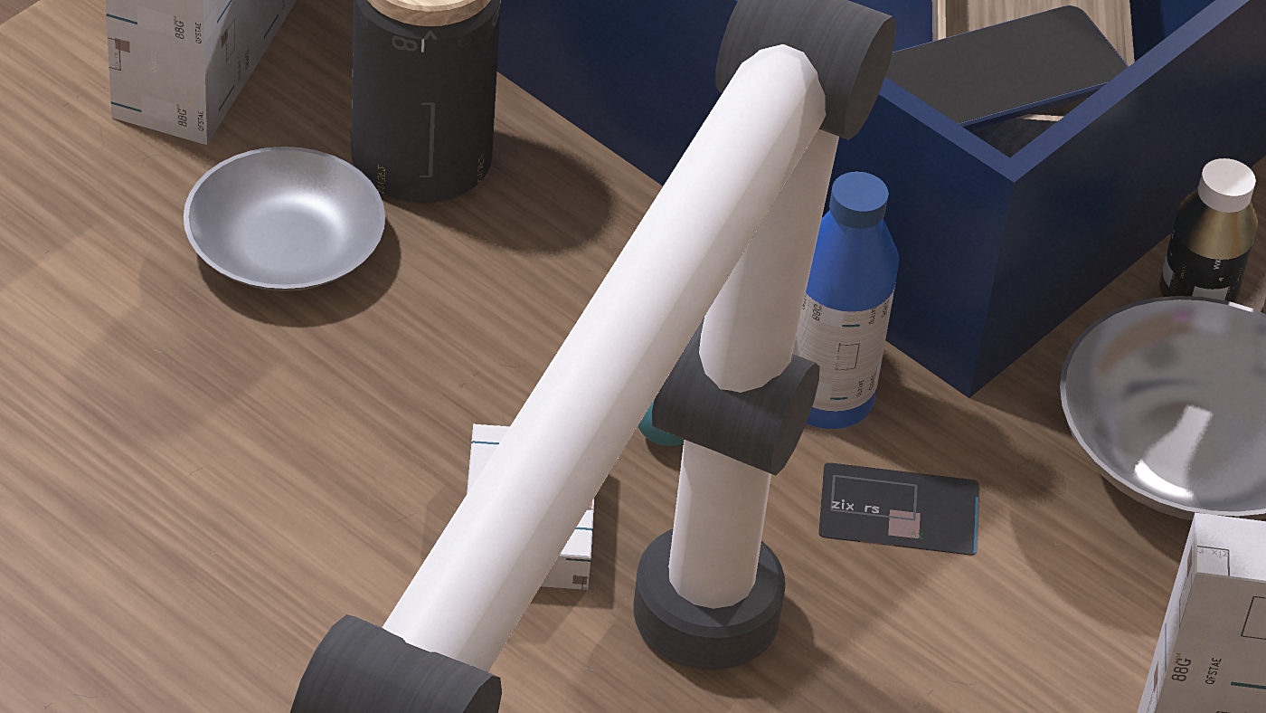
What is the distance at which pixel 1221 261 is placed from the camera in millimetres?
1974

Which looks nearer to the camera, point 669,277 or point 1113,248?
point 669,277

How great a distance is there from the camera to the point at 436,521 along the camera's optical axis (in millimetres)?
1883

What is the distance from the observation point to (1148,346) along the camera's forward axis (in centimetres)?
198.3

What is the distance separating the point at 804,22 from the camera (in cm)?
157.5

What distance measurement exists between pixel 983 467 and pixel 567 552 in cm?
25.3

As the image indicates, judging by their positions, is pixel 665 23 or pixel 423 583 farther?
pixel 665 23

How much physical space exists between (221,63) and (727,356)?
49.5 centimetres

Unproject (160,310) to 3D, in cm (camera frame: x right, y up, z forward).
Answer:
(-26.7, 2.6, 197.4)

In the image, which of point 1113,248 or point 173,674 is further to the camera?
point 1113,248

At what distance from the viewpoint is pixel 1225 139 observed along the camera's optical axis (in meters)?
2.058

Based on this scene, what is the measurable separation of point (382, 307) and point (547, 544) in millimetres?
593

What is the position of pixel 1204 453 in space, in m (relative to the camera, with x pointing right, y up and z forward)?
(0.319, -0.054, 1.950)

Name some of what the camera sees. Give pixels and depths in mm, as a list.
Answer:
- bowl (1174, 404): 1974 mm

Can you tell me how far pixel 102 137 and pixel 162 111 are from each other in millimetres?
40

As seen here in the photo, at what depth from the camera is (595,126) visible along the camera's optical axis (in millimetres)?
2087

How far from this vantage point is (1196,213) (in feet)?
6.450

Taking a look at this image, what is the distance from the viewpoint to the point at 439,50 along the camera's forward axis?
195.3 cm
